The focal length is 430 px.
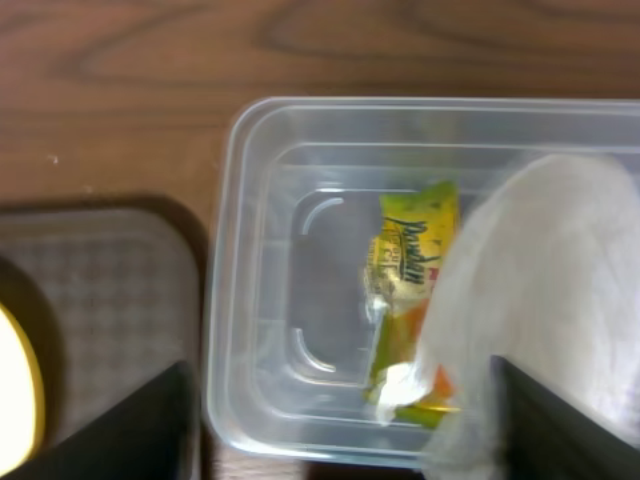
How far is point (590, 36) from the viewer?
0.886 ft

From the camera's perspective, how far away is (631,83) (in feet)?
0.862

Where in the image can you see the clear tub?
[228,267]

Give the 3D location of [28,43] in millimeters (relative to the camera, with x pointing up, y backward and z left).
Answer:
(135, -299, 200)

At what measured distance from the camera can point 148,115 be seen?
0.284m

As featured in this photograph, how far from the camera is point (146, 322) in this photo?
0.849 feet

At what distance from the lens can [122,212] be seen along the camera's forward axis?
0.887 ft

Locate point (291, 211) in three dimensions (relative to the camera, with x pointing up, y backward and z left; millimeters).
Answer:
(17, -262, 17)

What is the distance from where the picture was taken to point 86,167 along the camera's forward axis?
280 millimetres

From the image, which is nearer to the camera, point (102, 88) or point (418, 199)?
point (418, 199)

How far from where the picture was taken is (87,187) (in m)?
0.278

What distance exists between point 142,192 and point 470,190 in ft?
0.661

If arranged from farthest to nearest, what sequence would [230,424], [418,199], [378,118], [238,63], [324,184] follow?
[238,63] > [324,184] > [418,199] > [378,118] > [230,424]

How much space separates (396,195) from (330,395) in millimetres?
119

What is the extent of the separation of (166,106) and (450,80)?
0.184m

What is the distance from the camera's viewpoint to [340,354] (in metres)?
0.247

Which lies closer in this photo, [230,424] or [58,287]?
[230,424]

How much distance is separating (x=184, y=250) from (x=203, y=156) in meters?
0.061
